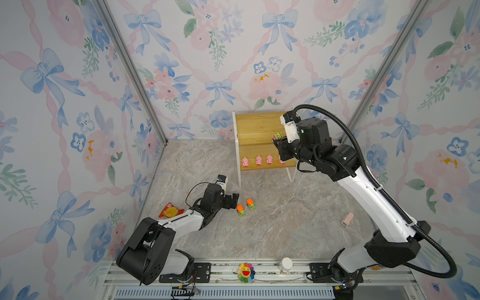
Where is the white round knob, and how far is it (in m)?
(286, 264), 0.708 m
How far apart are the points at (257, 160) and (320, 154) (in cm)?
44.2
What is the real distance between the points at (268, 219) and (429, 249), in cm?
60.1
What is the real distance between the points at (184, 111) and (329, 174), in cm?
90.5
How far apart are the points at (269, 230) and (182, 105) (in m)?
0.811
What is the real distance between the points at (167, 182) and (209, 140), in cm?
37.4
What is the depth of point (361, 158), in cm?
41.3
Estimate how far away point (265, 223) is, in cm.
88.8
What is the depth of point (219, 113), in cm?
110.4
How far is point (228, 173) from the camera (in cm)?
106.6
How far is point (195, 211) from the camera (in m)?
0.649
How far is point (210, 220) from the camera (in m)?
0.692
